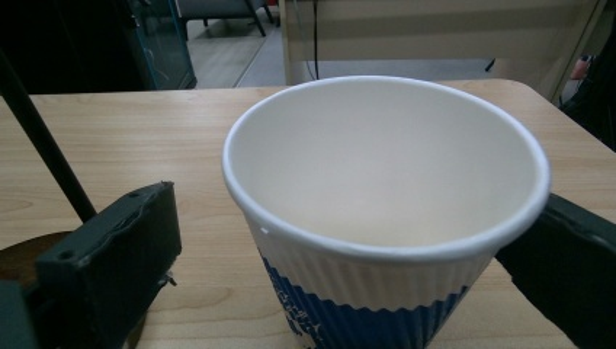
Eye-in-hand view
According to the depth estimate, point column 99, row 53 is 117.9 cm from the camera.
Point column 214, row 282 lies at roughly 15.5 cm from the camera.
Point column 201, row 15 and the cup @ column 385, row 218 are 319.5 cm apart.
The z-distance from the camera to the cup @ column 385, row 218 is 12.3 cm.
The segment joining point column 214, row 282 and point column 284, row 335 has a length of 4.5 cm.
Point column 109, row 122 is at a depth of 29.8 cm.
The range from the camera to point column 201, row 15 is 280.6 cm.
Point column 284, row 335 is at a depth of 13.3 cm.
